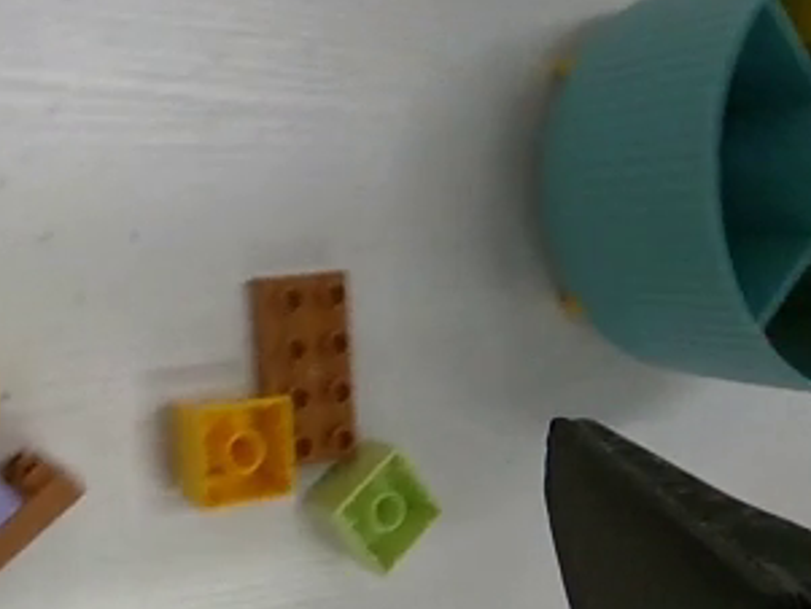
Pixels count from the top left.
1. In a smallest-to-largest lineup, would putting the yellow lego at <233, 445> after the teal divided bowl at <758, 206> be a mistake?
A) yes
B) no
A)
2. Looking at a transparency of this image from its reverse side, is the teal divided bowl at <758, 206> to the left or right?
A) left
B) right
A)
